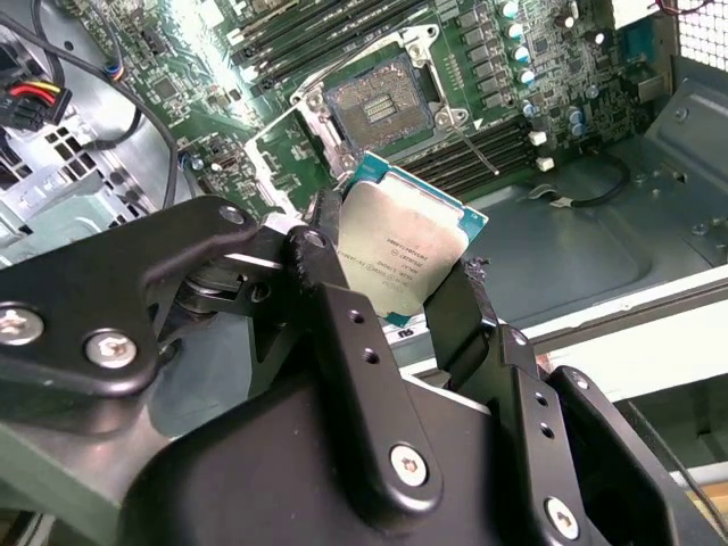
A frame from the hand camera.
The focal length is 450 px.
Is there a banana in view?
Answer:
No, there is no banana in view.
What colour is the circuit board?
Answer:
Green
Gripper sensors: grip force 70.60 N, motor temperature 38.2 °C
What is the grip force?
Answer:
70.60 N
Is it the case that the cpu seen at (x=406, y=254) lies farther from the camera than the spot at (x=523, y=232)? Answer yes or no.
Answer:
no
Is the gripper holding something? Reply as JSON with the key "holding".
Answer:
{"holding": true}
Find out if the spot at (x=40, y=276) is farther than 100 millimetres from the camera
Answer yes or no.
Answer:
no
